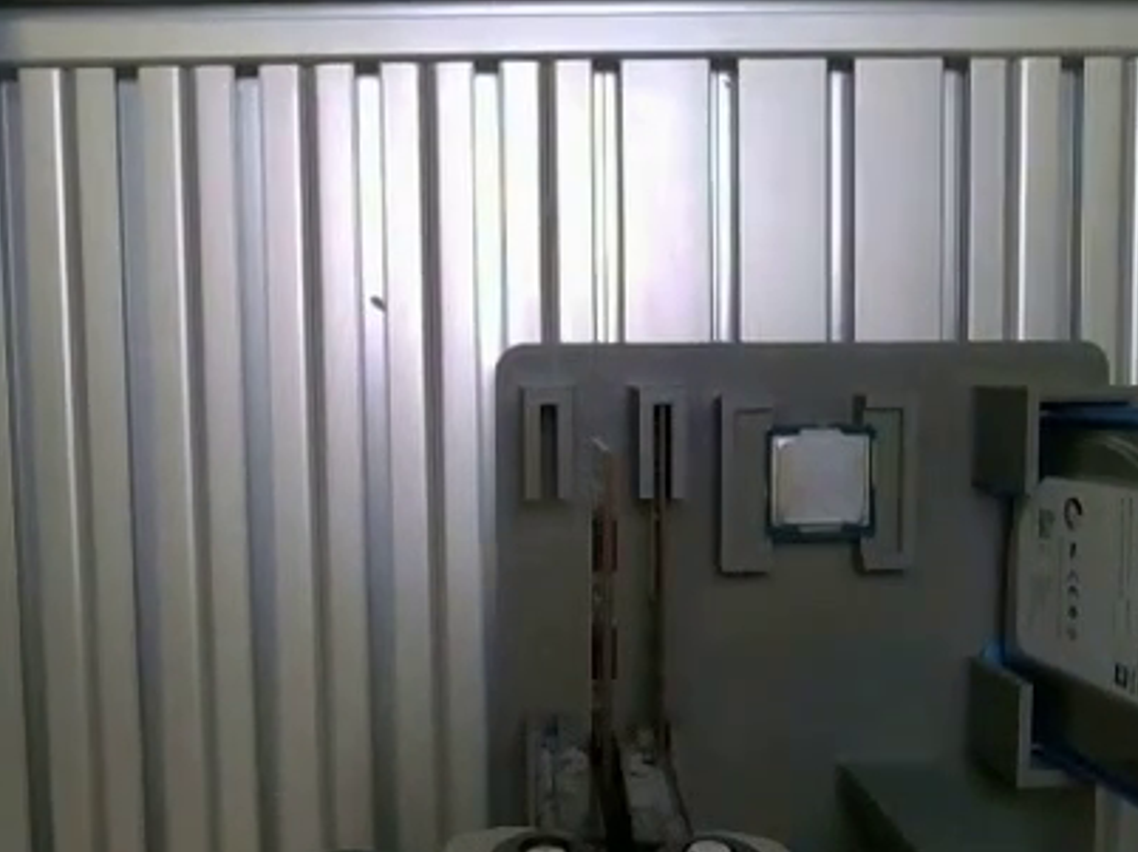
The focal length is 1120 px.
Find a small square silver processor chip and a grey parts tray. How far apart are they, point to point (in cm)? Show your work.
Small square silver processor chip: at (816, 465), depth: about 36.1 cm
Grey parts tray: at (816, 652), depth: about 37.7 cm
Offset across the image: about 6.3 cm
Depth offset = 37.7 - 36.1 = 1.6 cm
Straight-line distance = sqrt(offset across the image^2 + depth offset^2) = sqrt(6.3^2 + 1.6^2) = 6.5 cm
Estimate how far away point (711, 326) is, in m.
0.38
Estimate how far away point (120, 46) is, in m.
0.37
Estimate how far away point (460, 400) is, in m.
0.38
